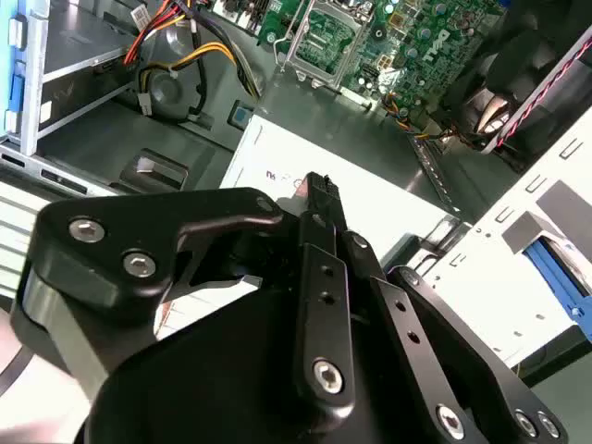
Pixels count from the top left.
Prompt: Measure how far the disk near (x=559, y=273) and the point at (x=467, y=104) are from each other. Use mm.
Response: 193 mm

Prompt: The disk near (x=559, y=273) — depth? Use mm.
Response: 328 mm

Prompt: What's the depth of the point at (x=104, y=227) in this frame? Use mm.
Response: 76 mm

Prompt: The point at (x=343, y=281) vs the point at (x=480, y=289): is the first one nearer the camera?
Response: yes

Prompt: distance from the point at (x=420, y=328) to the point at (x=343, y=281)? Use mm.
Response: 22 mm

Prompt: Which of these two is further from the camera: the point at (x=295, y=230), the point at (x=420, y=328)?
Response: the point at (x=295, y=230)

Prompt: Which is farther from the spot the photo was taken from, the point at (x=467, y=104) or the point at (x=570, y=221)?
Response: the point at (x=570, y=221)

